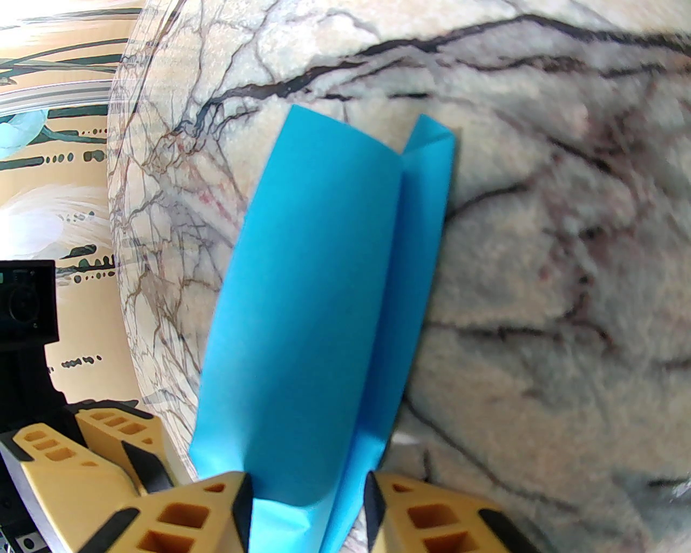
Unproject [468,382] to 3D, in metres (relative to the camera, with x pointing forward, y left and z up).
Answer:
(0.069, -0.033, -0.021)

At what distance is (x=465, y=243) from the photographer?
6.6 centimetres

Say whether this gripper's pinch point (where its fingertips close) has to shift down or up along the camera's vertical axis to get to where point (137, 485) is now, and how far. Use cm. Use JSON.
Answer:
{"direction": "down", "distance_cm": 2.6}

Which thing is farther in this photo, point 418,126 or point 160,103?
point 160,103

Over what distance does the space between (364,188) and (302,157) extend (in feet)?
0.045

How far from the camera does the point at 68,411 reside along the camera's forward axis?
0.408ft

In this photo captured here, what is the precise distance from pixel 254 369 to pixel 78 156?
62.7 cm

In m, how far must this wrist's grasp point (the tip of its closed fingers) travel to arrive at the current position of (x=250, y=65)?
0.133

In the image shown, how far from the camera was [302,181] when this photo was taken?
0.229ft

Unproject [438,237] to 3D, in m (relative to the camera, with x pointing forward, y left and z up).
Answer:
(0.069, -0.025, 0.008)

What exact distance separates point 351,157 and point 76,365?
65.1cm

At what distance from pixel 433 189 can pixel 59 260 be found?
2.067ft

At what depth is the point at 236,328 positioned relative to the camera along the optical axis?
77 millimetres

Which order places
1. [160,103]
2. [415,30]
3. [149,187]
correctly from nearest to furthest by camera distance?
[415,30] → [160,103] → [149,187]

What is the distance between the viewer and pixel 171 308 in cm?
24.3

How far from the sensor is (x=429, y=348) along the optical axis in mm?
77

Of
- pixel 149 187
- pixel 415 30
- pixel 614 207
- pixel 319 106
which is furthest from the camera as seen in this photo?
pixel 149 187

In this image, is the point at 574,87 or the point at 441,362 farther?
the point at 441,362

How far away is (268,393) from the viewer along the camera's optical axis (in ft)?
0.262

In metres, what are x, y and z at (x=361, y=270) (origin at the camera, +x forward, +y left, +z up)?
(0.075, -0.010, 0.002)

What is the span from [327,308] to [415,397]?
32 millimetres

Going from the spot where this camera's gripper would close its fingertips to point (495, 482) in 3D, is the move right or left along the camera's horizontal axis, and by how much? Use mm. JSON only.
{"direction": "right", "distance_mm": 39}

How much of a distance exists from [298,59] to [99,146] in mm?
597

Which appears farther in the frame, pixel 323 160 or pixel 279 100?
pixel 279 100

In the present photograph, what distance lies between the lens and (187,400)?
0.857 feet

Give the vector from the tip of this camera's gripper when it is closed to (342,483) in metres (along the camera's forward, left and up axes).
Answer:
(0.010, -0.007, -0.014)

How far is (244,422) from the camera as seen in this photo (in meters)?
0.083
